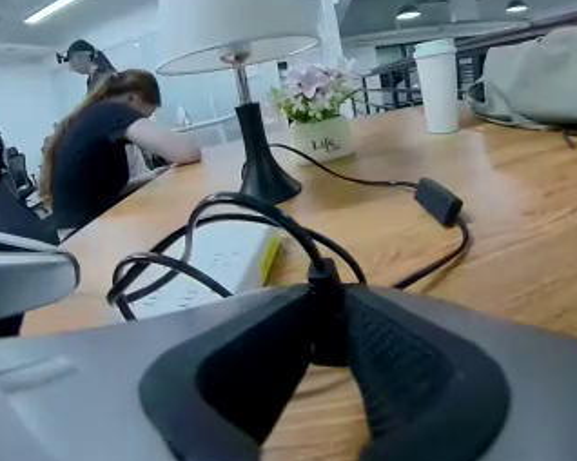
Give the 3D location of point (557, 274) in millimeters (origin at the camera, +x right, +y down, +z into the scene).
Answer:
(171, 42, 135)

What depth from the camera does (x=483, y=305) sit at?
0.144m

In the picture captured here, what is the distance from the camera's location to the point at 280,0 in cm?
21.6

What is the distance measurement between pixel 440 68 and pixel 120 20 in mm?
5077

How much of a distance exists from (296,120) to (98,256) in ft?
1.178

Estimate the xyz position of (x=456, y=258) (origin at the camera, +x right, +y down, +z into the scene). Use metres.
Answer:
(0.123, 0.027, 0.186)

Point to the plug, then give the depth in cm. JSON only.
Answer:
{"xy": [325, 302], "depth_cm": 11.4}

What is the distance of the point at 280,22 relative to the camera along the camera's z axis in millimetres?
220

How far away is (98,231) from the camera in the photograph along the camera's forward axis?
41.7cm

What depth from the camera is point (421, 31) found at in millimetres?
4317

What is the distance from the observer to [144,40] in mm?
3452

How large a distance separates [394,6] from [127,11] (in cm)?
504.0

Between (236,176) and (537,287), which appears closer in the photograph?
(537,287)

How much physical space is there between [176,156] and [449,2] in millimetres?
6345

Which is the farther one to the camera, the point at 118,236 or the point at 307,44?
the point at 118,236

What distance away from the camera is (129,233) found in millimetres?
384

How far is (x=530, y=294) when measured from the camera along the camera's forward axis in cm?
13.5

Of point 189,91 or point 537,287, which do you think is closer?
point 537,287
